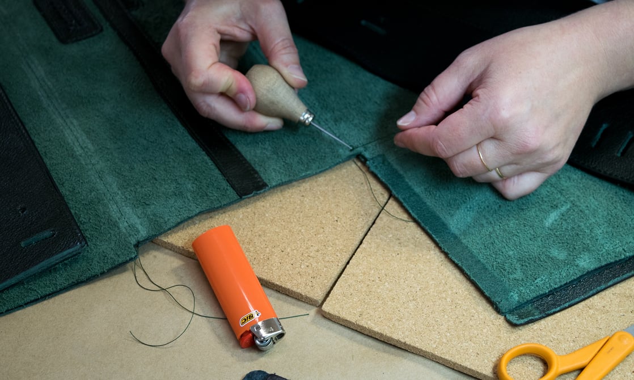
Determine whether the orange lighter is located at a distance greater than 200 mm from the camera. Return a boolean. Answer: True
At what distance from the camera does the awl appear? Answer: 553 mm
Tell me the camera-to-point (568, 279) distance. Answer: 516 mm
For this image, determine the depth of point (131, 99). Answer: 605 mm
